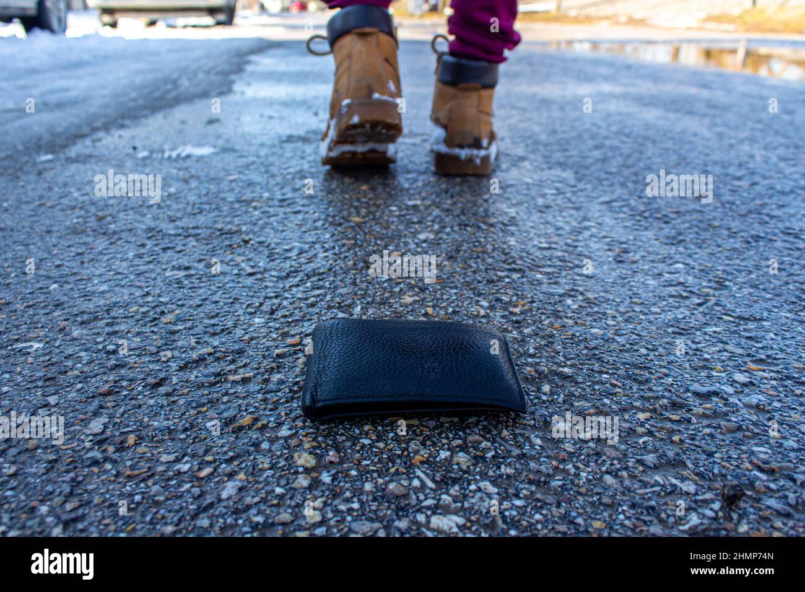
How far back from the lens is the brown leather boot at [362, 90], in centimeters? The camera is 77.6 cm from the brown leather boot at [362, 90].
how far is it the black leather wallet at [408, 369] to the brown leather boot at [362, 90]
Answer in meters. Approximately 0.369 m.
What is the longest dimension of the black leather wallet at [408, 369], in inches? That's around 5.1 in.
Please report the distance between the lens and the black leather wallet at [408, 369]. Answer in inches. Depth: 19.7 in.
